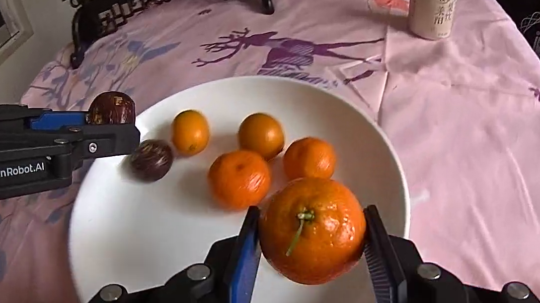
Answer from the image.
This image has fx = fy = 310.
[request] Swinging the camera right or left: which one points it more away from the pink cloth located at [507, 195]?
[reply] left
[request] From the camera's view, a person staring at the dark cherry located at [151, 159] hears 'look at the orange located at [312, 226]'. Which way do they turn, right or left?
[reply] right
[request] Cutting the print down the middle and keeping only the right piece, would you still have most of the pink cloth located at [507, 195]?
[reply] yes
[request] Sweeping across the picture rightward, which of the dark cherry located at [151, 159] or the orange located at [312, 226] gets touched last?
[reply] the orange
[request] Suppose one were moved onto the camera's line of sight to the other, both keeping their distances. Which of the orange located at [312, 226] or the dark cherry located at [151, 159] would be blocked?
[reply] the dark cherry
